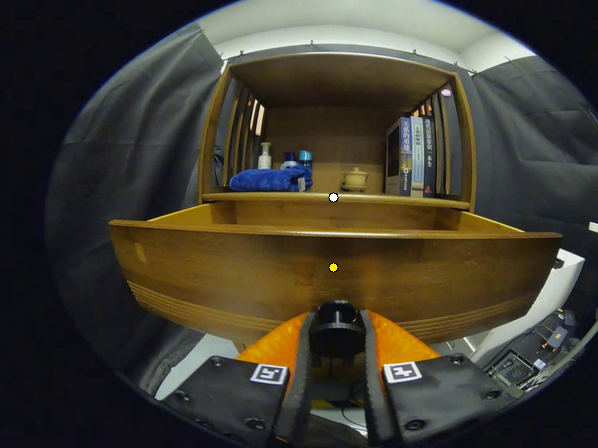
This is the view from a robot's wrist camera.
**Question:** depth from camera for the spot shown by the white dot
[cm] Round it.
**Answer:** about 35 centimetres

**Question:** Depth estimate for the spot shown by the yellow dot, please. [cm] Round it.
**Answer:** about 15 centimetres

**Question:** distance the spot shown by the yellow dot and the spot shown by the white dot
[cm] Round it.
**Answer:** about 22 centimetres

